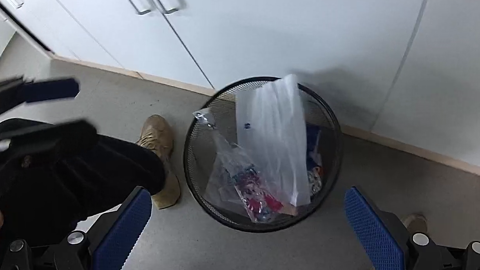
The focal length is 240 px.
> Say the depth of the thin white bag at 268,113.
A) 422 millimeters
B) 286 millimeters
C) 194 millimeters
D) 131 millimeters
A
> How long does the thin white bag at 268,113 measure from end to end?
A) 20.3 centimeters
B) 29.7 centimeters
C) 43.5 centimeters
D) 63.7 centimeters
A
